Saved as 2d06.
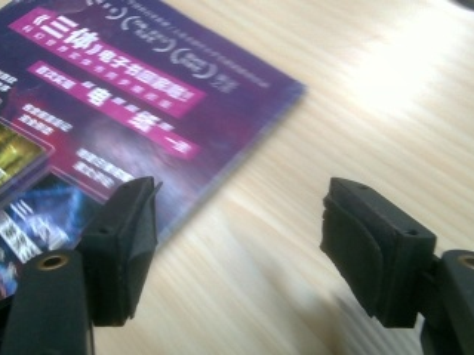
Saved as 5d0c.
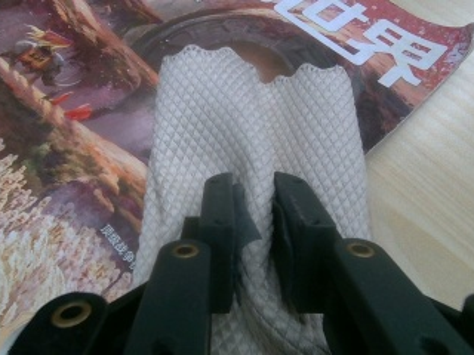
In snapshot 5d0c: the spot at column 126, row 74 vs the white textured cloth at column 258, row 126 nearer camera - The white textured cloth at column 258, row 126.
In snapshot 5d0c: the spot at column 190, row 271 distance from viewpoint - 6.1 cm.
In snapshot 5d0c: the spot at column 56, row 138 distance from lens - 12.6 cm.
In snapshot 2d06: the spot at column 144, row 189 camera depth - 8.9 cm.
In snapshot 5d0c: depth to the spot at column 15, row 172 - 11.8 cm.
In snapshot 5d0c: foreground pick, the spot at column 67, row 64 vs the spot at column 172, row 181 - The spot at column 172, row 181.
